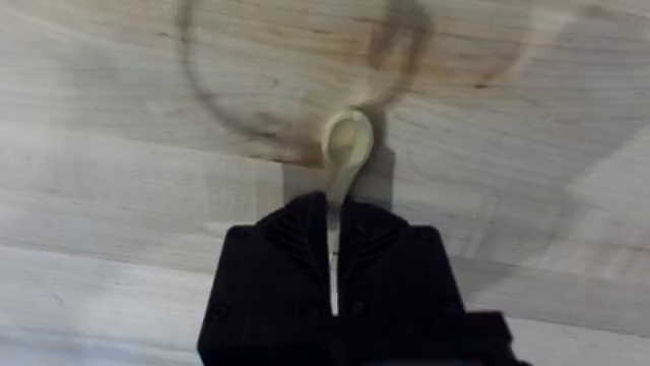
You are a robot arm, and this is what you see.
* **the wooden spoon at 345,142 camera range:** 0.192 metres.
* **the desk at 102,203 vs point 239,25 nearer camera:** Point 239,25.
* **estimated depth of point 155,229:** 0.226 metres.
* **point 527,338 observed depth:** 0.262 metres.
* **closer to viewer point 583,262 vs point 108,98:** Point 108,98.
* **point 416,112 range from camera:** 0.180 metres.
